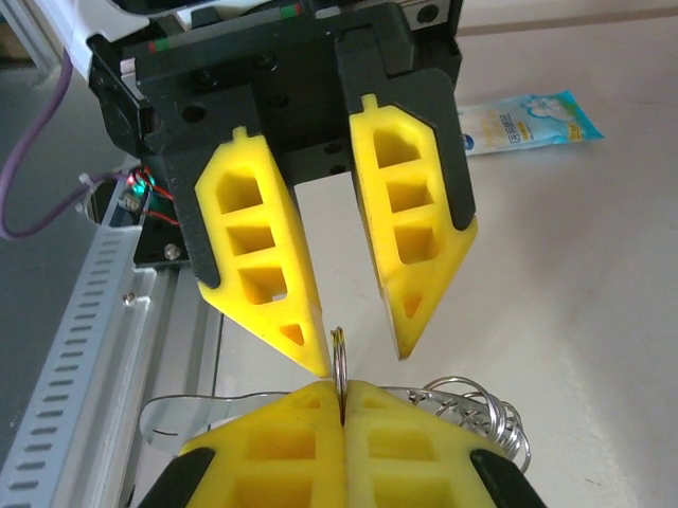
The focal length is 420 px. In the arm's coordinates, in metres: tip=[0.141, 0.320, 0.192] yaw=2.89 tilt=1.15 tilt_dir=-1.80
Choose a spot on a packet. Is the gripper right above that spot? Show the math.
Packet: pixel (530, 121)
Spot straight below the gripper: below the image
Gap right in the image: about 0.182 m
Gap up in the image: about 0.335 m
Image right, in the arm's axes = (cos(yaw), sin(yaw)) = (cos(2.89), sin(2.89)) = (-0.969, 0.249)
Image up, in the arm's axes = (-sin(yaw), cos(yaw)) = (-0.249, -0.969)
Move = gap right * image right + gap up * image up = 0.182 * (-0.969, 0.249) + 0.335 * (-0.249, -0.969) = (-0.260, -0.279) m
Goal = tip + move = (0.141, 0.320) + (-0.260, -0.279) = (-0.119, 0.041) m
Length of the move = sqrt((-0.260)^2 + (-0.279)^2) = 0.381 m
Lined up (within 0.02 m)? 0.381 >= 0.02, so no
